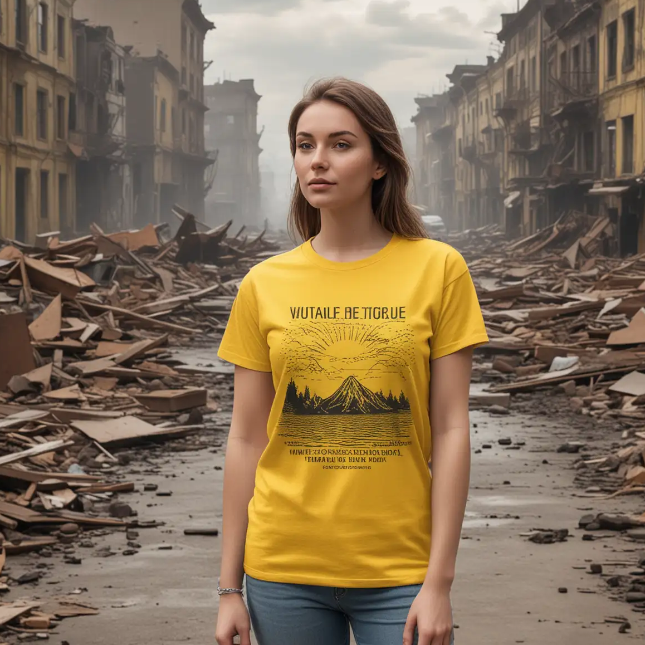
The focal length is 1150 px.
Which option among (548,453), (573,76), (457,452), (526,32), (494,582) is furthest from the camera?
(526,32)

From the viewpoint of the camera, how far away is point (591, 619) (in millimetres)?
5992

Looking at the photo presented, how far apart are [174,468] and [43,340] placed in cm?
546

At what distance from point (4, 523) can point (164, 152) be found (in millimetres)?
60850

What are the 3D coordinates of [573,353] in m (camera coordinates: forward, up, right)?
(16.46, -0.45, 3.61)

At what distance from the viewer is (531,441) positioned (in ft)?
38.0

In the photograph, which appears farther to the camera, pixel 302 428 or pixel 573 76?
pixel 573 76

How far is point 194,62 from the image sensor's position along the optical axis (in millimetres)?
75400

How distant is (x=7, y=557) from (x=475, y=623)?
313 centimetres

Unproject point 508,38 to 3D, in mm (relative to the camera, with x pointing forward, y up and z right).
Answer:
(63978, 15779, 10344)

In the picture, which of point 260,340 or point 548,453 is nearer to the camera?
point 260,340

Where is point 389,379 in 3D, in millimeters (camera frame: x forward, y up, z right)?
(2570, -128, 149)

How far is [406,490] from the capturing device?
2574 mm

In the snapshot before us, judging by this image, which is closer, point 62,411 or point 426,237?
point 426,237

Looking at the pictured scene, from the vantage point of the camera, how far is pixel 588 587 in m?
6.56

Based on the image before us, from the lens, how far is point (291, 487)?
8.54 feet

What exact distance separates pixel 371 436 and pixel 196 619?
3.81 meters

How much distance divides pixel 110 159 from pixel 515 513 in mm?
47009

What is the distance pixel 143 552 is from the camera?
7.45m

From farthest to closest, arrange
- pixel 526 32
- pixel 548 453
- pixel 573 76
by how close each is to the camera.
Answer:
pixel 526 32
pixel 573 76
pixel 548 453

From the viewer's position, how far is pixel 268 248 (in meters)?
42.9

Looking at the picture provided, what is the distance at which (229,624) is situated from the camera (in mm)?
2682

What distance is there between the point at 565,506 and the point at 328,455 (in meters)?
6.47
